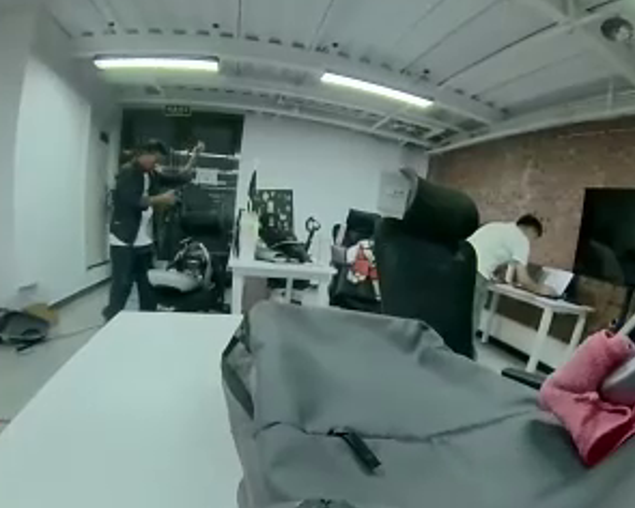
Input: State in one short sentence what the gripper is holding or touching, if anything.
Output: No gripper can be clearly seen holding or touching anything.
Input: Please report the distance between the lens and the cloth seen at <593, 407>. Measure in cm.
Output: Approx. 17 cm
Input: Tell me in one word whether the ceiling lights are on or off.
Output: On
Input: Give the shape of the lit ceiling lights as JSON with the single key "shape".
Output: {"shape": "long thin rectangle"}
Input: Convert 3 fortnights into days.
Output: 42 days
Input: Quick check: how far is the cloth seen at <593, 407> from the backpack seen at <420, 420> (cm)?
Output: Approx. 13 cm
